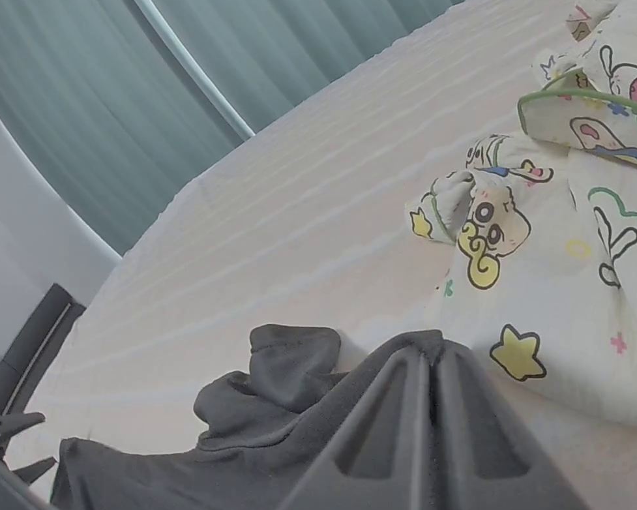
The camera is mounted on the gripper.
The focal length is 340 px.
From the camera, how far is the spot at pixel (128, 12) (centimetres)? Roughly 125.5 centimetres.
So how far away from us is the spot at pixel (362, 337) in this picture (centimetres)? Roughly 20.0 centimetres.
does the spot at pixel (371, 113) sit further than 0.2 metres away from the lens Yes.
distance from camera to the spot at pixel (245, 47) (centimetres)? Roughly 127.7 centimetres.
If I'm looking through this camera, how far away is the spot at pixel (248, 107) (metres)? Roughly 1.473 metres.
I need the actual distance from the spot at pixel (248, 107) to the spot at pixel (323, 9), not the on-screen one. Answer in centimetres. Roughly 56.0 centimetres.
